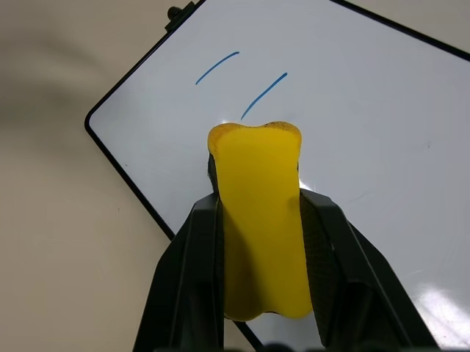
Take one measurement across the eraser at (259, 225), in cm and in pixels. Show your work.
Physical size ≈ 6.1 cm
Edges: (253, 127), (265, 312)
Apparent size = √((265 - 253)² + (312 - 127)²) = 185 px
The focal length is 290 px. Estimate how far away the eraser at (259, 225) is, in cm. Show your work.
Depth = focal length · physical size / apparent size = 290 · 6.1 / 185 = 9.6 cm
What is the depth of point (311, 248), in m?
0.084
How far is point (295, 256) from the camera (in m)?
0.092
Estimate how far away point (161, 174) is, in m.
0.196
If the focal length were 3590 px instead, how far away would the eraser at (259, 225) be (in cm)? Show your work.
Depth = focal length · physical size / apparent size = 3590 · 6.1 / 185 = 118.4 cm
